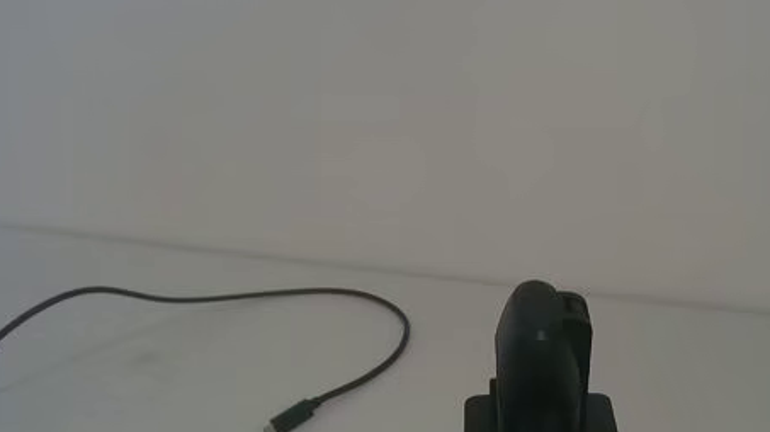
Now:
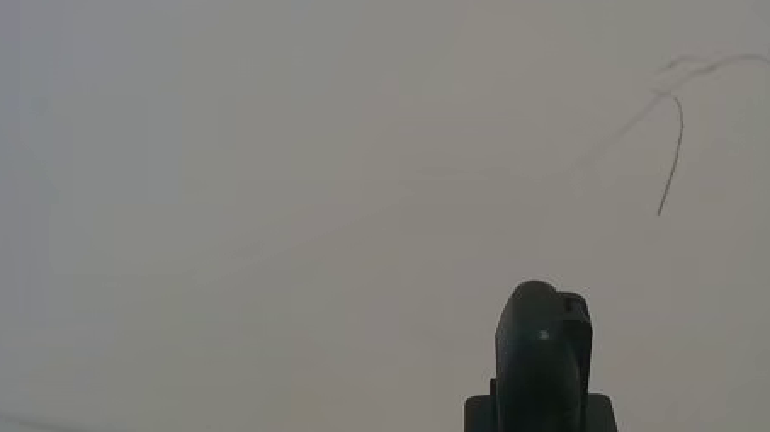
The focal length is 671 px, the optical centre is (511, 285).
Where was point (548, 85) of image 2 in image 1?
out of view
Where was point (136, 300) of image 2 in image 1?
[107, 83]
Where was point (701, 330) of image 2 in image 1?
[743, 55]
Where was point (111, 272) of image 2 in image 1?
[73, 53]
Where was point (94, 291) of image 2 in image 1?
[62, 78]
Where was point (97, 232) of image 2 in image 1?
[46, 5]
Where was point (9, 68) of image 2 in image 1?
out of view
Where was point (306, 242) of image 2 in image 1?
out of view
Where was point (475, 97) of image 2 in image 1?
out of view
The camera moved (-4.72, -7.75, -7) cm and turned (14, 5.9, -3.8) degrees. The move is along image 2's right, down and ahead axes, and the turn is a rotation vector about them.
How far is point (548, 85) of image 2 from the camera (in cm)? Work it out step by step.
In image 1: out of view, so can't triangulate
Depth by eye ≈ 56.9 cm
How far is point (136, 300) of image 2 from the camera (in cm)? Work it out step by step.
In image 1: (107, 83)
Lens distortion: small
With the camera's turn undone = (107, 83) rotated by (-14, -5.9, 3.8) degrees = (39, 216)
Disparity in x = 39 − 136 = -97 px
Pixels from centre = 39 − 511 = -472 px
Depth = (focal length × move right − pixels from centre × move ahead) / disparity = (671 × (-4.72) − (-472) × (-7)) / (-97) = (-3167.12 − 3304) / (-97) = -6471.12 / (-97) = 66.7 cm
